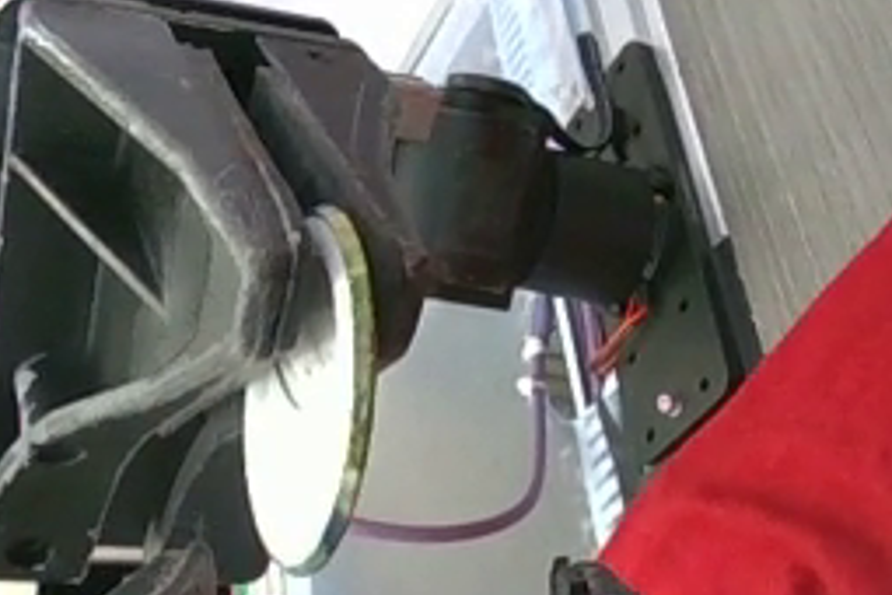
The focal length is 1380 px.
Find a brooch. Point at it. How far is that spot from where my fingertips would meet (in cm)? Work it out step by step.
Where the fingertips would meet: pixel (374, 574), depth: about 14.9 cm
Brooch: pixel (313, 393), depth: about 15.1 cm
Forward = object depth - fingertip depth = 15.1 - 14.9 = 0.2 cm
Right of the fingertips: about -0.7 cm
Down from the fingertips: about -2.0 cm
Total distance = sqrt(forward^2 + right^2 + down^2) = sqrt(0.2^2 + (-0.7)^2 + (-2.0)^2) = 2.1 cm
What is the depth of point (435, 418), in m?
0.802
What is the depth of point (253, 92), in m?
0.201
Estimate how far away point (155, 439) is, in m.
0.222
